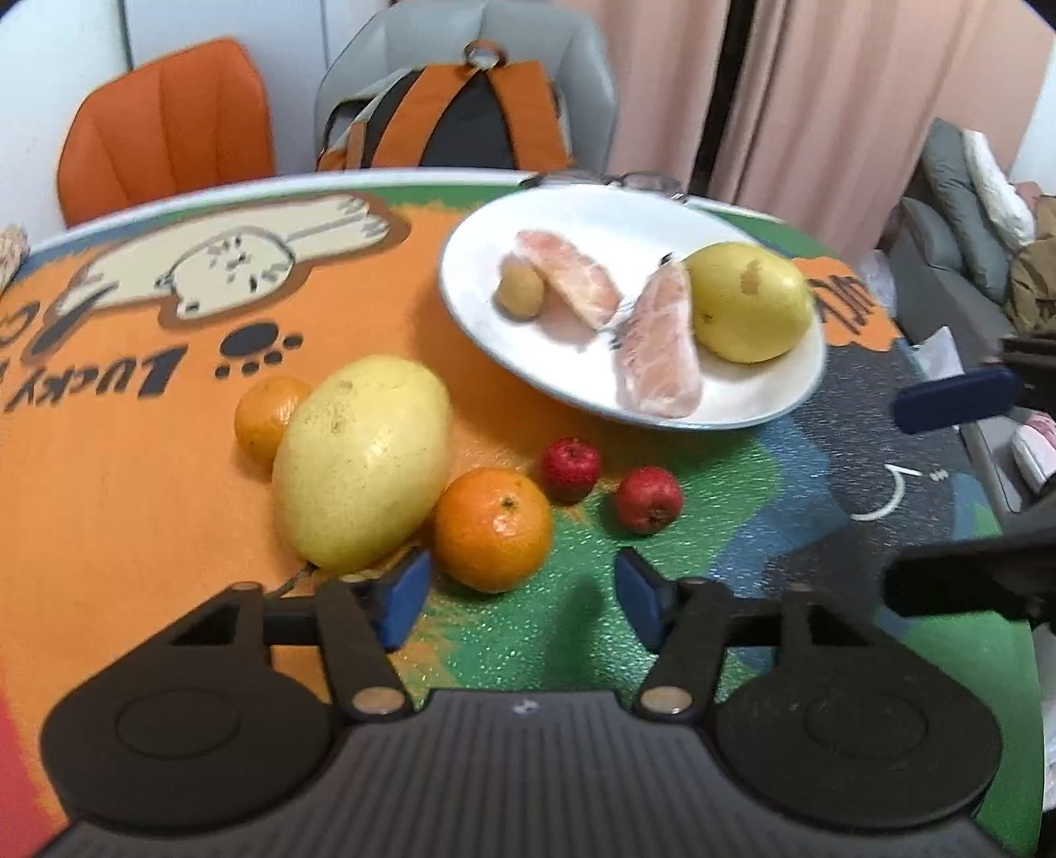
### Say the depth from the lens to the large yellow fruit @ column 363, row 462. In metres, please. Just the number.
0.138

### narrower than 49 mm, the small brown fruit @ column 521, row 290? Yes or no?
yes

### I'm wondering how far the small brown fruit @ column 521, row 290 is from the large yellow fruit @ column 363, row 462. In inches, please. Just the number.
5.4

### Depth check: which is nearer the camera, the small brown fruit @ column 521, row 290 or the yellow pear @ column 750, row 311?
yellow pear

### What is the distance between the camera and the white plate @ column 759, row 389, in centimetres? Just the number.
22.4

